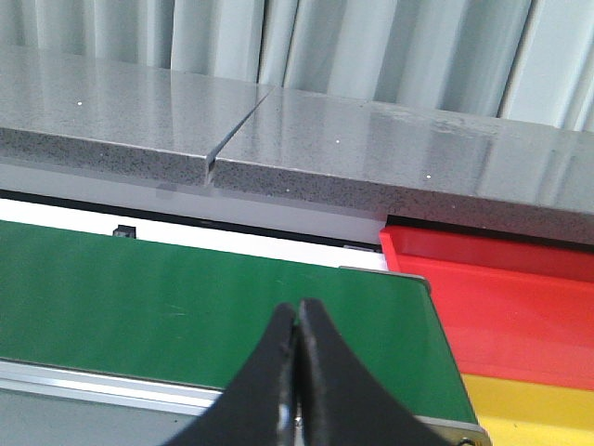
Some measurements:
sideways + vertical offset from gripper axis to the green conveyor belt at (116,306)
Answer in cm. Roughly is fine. 12 centimetres left / 9 centimetres down
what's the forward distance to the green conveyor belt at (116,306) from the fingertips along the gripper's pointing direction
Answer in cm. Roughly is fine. approximately 17 centimetres
